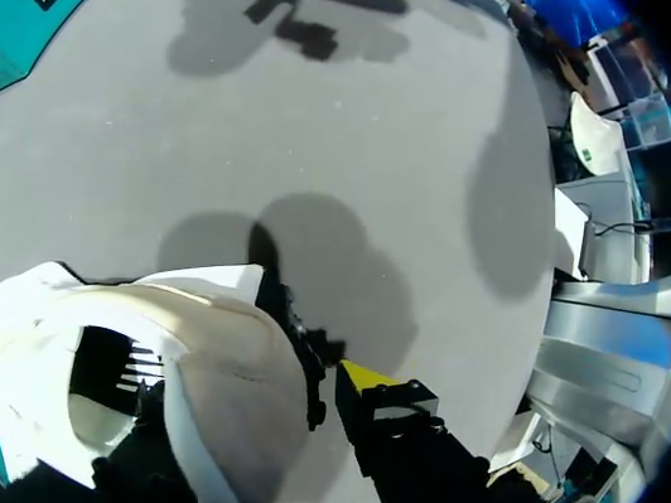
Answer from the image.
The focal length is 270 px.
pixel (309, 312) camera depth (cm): 15.5
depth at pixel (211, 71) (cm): 14.3
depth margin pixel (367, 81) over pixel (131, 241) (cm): 3.9
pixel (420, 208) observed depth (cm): 17.4
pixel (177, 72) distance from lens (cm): 13.6
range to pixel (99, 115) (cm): 12.1
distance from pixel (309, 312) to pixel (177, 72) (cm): 19.5
